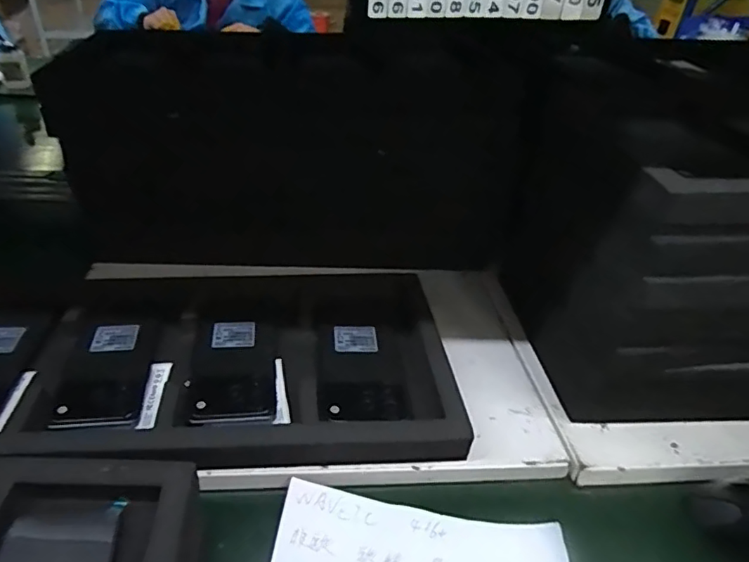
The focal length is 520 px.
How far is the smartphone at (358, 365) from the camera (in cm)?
47.5
